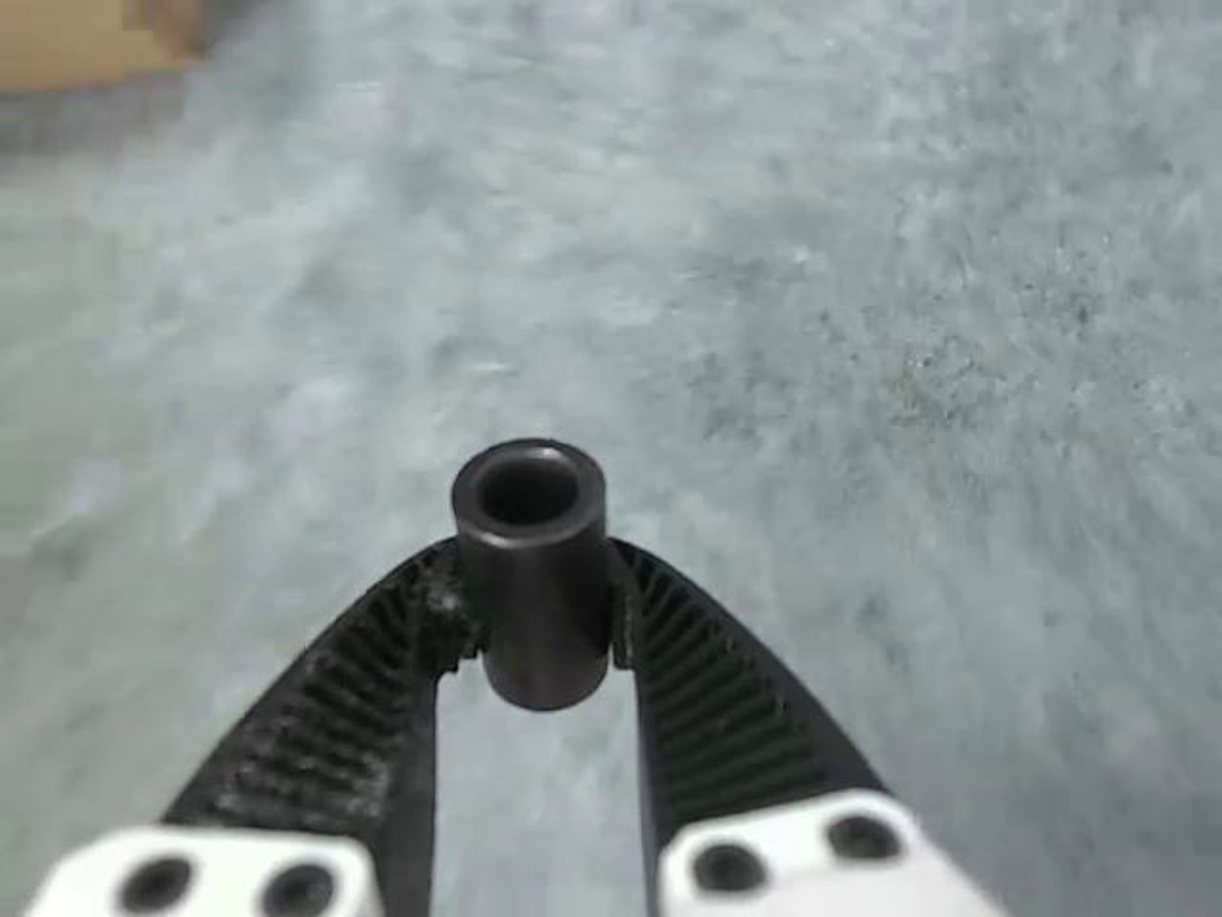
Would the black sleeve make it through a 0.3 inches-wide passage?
no
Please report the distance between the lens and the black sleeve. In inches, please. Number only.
4.1
